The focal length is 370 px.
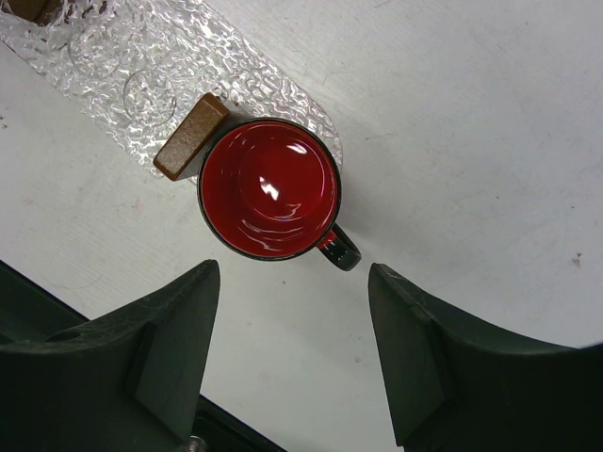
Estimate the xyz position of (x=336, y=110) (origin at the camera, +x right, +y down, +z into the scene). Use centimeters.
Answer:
(3.0, -9.2, 29.9)

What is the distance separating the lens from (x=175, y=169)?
0.233 meters

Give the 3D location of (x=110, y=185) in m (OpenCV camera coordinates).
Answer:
(-0.165, -0.035, 0.323)

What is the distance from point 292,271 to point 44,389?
28.2 cm

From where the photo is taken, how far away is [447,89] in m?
0.290

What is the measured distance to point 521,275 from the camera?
1.043ft

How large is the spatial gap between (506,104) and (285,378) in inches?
12.01

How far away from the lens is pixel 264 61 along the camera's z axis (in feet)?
0.961

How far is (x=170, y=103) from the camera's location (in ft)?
0.990

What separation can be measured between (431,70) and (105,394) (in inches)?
11.90

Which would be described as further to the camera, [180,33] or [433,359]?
[180,33]

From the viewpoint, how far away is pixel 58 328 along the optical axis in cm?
35.5

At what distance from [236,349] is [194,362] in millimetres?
248

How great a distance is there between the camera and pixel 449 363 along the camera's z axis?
7.2cm

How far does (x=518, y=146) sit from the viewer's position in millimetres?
295

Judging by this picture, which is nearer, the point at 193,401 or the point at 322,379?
the point at 193,401

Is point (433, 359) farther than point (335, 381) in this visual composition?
No

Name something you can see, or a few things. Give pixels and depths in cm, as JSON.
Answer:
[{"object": "mug", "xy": [268, 188], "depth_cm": 30.6}]
